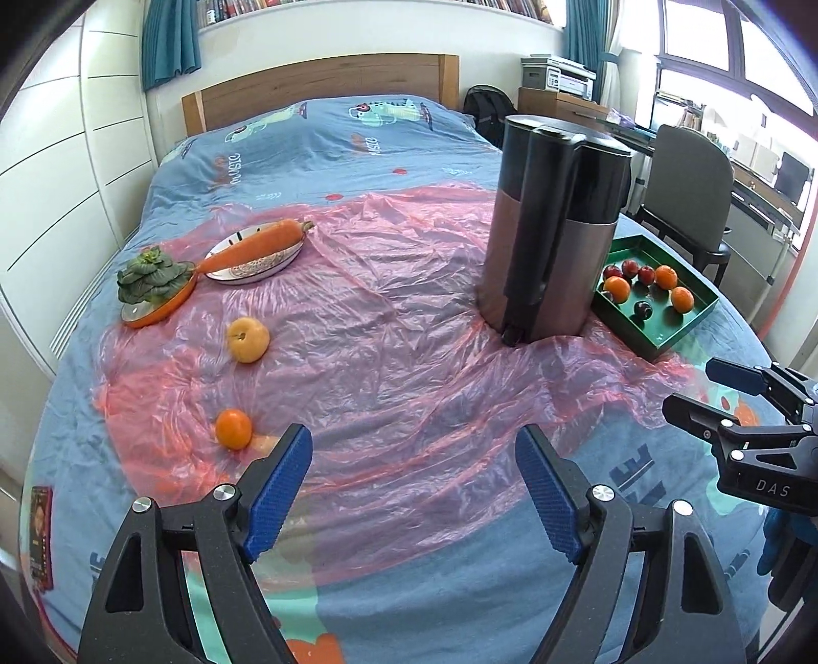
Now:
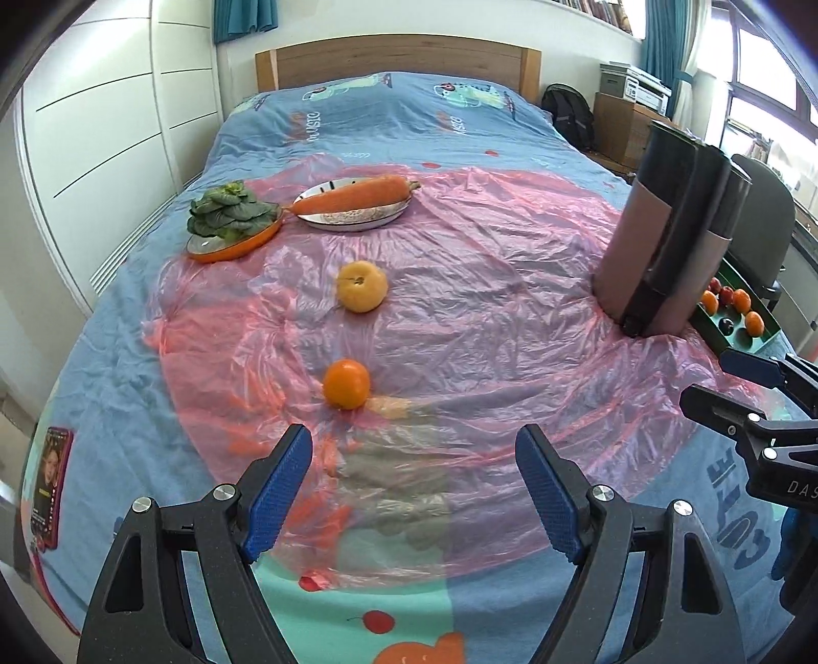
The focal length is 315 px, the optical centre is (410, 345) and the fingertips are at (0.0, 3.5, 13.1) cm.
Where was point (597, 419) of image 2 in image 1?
[459, 438]
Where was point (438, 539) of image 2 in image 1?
[305, 554]
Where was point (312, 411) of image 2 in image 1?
[211, 453]
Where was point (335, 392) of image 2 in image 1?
[223, 437]
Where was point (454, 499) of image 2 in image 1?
[314, 521]
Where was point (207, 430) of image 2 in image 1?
[141, 476]
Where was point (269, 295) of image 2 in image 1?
[180, 356]
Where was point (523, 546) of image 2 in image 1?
[378, 562]
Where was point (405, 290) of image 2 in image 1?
[285, 337]
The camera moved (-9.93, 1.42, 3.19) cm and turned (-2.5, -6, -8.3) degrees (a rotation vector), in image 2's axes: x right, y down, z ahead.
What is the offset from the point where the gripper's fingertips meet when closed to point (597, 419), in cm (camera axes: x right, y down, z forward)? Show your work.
Same point in image 1: (459, 438)
Lens distortion: too large to triangulate
Depth ≈ 22.3 cm
Right of the camera ≈ 15.5 cm
Down from the camera ≈ 6.1 cm
From the fingertips = (right, down, depth) − fingertips = (15.5, 6.1, 22.3) − (0.0, 3.5, 13.1) = (15.5, 2.6, 9.2) cm
Would closing now pinch that exact spot? no
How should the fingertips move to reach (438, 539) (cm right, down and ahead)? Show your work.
Same point in image 1: (305, 554)
Lens distortion: too large to triangulate
Depth ≈ 17.4 cm
Right of the camera ≈ 1.8 cm
Down from the camera ≈ 12.4 cm
From the fingertips = (right, down, depth) − fingertips = (1.8, 12.4, 17.4) − (0.0, 3.5, 13.1) = (1.8, 8.9, 4.3) cm
Would closing now pinch that exact spot? no
